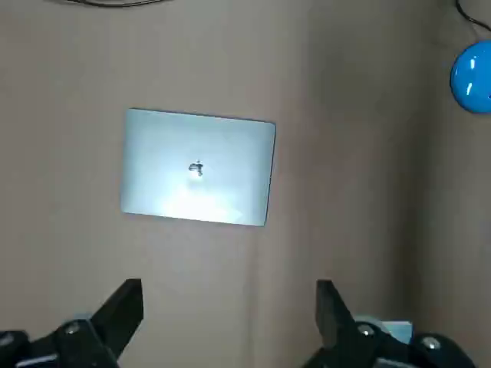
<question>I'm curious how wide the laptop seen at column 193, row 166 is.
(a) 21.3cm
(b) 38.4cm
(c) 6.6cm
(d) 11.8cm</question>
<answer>(a)</answer>
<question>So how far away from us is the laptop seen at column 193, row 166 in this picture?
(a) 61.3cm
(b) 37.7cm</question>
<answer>(a)</answer>
